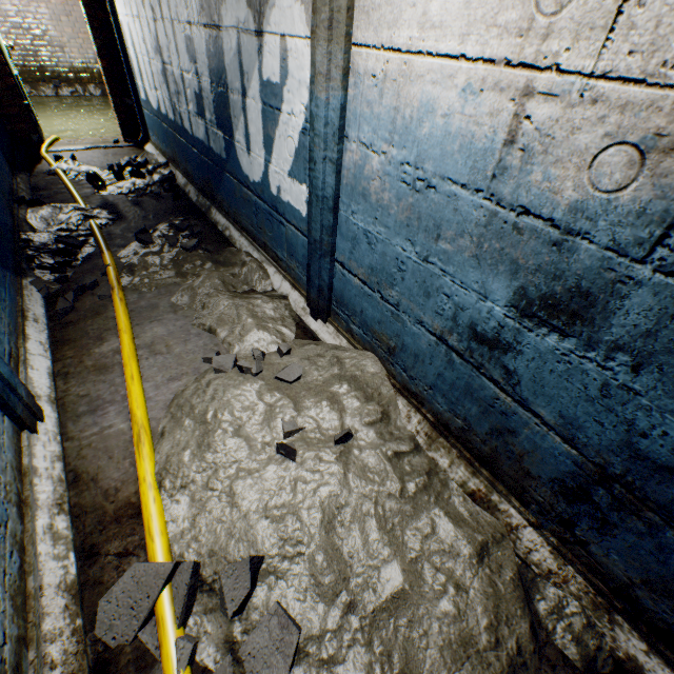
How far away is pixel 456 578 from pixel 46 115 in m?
11.3

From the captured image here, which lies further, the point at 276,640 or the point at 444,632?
the point at 444,632

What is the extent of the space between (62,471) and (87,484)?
0.43ft

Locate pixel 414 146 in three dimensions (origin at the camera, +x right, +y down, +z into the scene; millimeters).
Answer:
(298, -731, 1296)

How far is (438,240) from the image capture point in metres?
1.35

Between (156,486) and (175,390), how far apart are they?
60cm

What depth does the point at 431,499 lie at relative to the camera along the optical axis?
1567mm

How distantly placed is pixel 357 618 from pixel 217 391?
120 centimetres

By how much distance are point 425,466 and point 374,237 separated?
1.17 metres

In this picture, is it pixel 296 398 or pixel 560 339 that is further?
pixel 296 398

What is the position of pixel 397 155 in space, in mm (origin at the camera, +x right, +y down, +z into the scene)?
(247, -742, 1377)

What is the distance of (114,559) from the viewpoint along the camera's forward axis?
1351 mm

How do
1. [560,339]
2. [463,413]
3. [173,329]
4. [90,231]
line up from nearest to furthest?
1. [560,339]
2. [463,413]
3. [173,329]
4. [90,231]

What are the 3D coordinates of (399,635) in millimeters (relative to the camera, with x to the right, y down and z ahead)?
(223, 1061, 1197)

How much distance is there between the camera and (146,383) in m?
2.00

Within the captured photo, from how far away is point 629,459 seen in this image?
1.04 meters

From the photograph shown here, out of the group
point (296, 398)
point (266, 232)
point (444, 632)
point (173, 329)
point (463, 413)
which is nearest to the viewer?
point (444, 632)

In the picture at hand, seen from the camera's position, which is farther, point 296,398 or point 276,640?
point 296,398

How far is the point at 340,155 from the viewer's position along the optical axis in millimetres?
1646

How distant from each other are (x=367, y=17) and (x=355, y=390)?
163 cm

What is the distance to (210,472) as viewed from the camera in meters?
1.56

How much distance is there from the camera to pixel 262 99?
2.10 metres

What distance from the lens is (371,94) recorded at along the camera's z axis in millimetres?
1383
